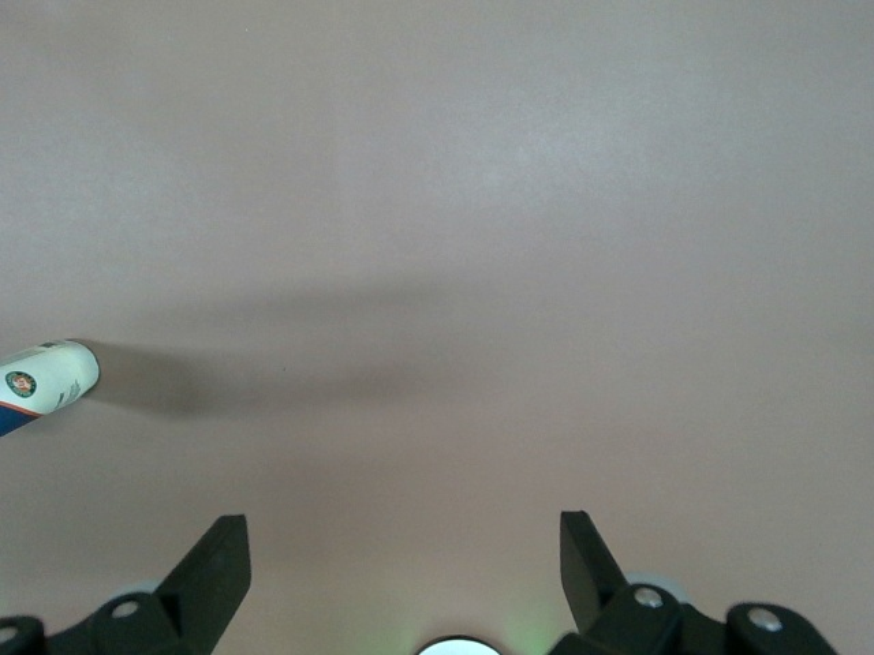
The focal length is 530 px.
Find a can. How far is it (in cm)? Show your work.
Pixel: (41, 384)
Edge pixels: (27, 351), (55, 410)
Size in the image = sqrt((55 - 27)^2 + (410 - 351)^2) = 65 px
True size ≈ 6.8 cm
Depth = focal length * true size / size in the image = 530 * 6.8 / 65 = 55.4 cm
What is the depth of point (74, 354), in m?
0.597
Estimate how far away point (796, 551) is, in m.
0.652
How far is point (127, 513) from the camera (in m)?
0.672
